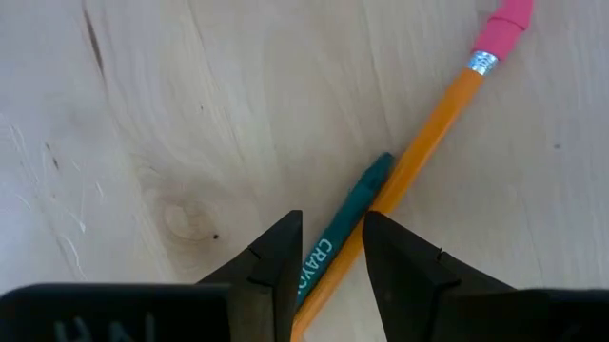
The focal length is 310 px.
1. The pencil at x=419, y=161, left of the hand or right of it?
right
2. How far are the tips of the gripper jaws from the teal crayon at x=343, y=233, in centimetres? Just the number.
0.4
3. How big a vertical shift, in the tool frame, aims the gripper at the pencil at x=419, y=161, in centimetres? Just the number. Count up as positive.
2.3
